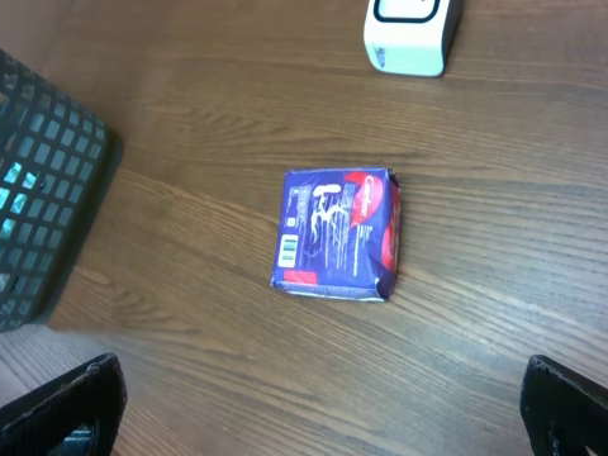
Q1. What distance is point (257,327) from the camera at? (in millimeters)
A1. Somewhere near 485 millimeters.

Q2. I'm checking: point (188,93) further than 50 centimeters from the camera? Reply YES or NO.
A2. YES

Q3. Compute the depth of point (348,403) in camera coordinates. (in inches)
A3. Approximately 16.3 inches.

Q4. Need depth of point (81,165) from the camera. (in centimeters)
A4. That's 61.5 centimeters.

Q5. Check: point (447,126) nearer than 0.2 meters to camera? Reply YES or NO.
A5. NO

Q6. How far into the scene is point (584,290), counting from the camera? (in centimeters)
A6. Maybe 34.6 centimeters.

